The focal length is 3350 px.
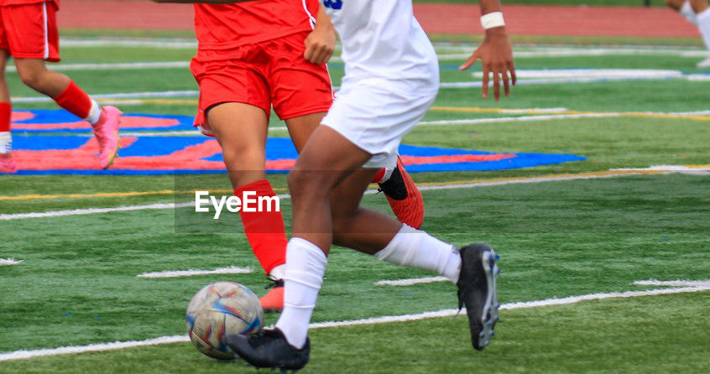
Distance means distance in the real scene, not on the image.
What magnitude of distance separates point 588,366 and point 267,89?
305 centimetres

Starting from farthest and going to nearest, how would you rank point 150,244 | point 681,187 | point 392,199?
1. point 681,187
2. point 150,244
3. point 392,199

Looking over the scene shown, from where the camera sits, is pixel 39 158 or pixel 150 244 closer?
pixel 150 244

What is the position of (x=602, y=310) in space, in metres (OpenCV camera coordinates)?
(0.85, 0.42, 11.47)

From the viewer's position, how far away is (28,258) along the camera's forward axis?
45.1 ft

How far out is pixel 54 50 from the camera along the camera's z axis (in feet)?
62.7

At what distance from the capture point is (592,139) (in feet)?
73.8

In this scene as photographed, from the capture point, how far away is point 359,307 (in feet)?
38.6

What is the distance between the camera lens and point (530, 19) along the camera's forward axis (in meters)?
56.8

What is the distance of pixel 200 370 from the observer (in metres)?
9.96

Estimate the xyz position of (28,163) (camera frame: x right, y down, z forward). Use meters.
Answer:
(-1.95, -0.14, 20.01)

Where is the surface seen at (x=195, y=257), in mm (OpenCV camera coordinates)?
(-657, 290, 13847)

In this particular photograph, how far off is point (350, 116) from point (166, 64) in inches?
1113

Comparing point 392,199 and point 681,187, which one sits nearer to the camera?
point 392,199

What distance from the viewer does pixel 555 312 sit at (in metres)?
11.5

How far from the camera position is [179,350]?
1048 centimetres

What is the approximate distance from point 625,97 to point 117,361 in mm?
18867

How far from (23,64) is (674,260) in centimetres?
628

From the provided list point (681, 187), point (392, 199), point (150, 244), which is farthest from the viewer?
point (681, 187)

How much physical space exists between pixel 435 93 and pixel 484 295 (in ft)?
2.11

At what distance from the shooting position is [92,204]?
16821 mm

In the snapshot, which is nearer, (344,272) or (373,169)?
(373,169)

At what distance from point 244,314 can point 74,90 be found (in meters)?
8.83
